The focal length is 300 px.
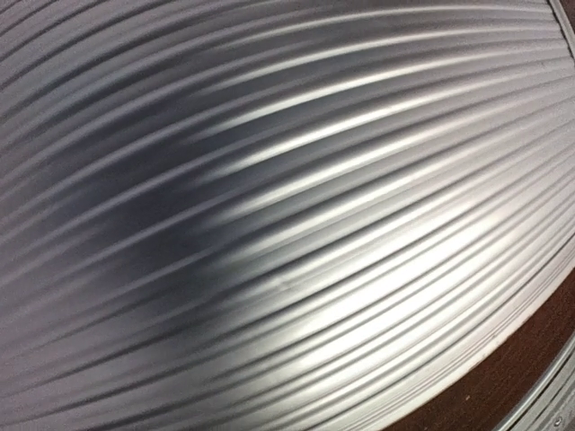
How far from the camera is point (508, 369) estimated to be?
0.132 meters

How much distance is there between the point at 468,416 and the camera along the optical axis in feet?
0.422

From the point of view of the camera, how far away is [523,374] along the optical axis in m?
0.137

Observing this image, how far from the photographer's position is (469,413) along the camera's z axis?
0.421 feet

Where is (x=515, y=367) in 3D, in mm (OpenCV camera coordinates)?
(131, 85, 134)

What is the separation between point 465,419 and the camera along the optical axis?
0.422ft

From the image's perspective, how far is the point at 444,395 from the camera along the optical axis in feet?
0.400

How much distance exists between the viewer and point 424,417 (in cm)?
12.0

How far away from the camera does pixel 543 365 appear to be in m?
0.143

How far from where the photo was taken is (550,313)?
5.41 inches

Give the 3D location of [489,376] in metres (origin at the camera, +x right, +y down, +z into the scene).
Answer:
(0.106, 0.083, 0.128)
